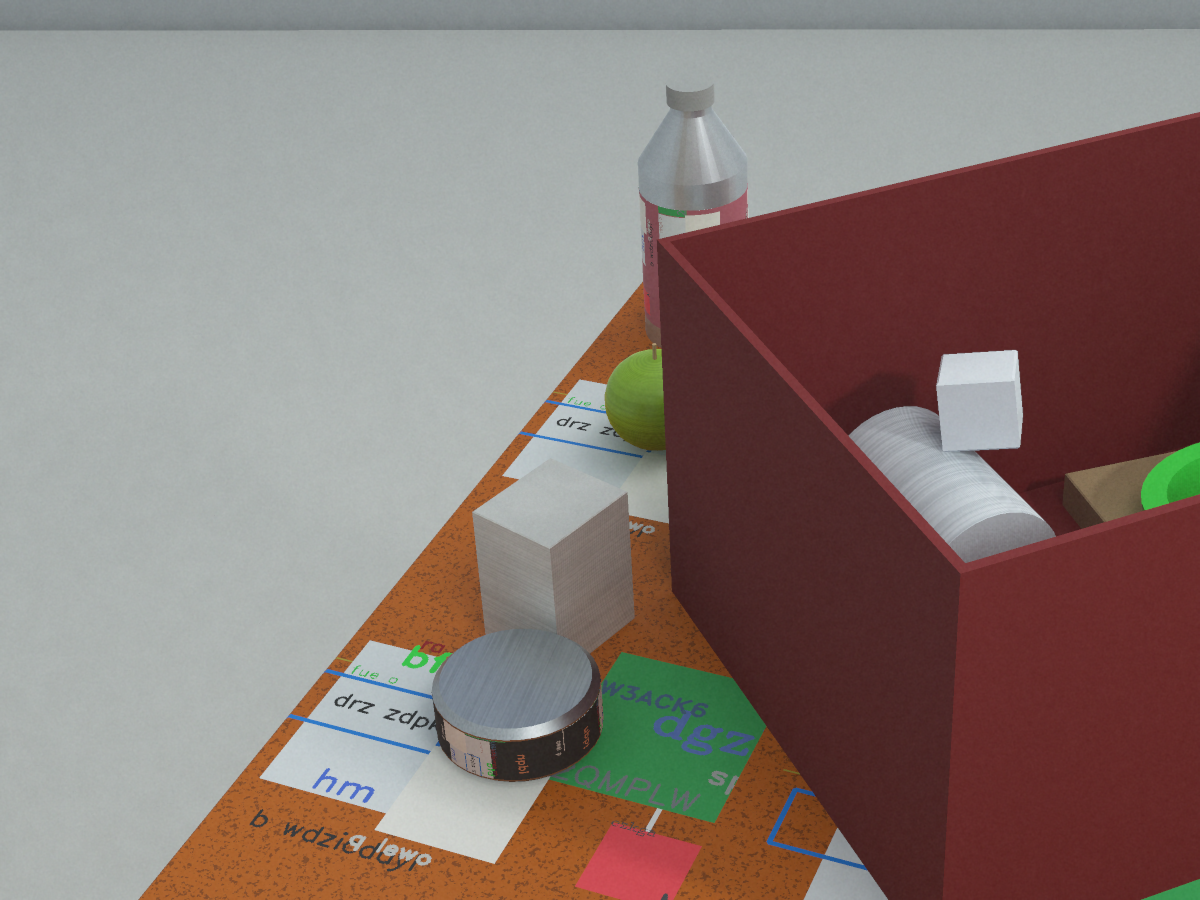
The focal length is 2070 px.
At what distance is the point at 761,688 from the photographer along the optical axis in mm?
1040

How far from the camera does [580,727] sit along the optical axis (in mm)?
1018

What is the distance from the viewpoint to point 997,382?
1.033 metres

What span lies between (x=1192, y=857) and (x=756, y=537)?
0.246 meters

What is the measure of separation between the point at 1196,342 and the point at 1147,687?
0.381 meters

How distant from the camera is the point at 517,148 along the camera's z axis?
352.2 centimetres

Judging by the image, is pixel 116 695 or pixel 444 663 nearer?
pixel 444 663

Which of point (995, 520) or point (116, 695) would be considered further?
point (116, 695)

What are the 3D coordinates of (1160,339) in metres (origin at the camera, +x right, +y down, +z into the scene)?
(0.319, -0.063, 1.176)

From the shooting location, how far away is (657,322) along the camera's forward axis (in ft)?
4.431

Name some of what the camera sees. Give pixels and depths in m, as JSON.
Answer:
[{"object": "cube", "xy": [980, 401], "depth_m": 1.040}]

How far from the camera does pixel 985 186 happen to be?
3.522ft

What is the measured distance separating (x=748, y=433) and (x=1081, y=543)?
20.7 centimetres

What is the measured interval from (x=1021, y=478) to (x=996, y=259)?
0.152 metres

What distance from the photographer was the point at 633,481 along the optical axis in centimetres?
123.4

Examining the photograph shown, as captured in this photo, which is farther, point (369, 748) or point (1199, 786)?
point (369, 748)

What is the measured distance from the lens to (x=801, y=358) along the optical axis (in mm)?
1087

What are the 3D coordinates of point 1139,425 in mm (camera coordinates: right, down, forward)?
(315, -14, 1205)
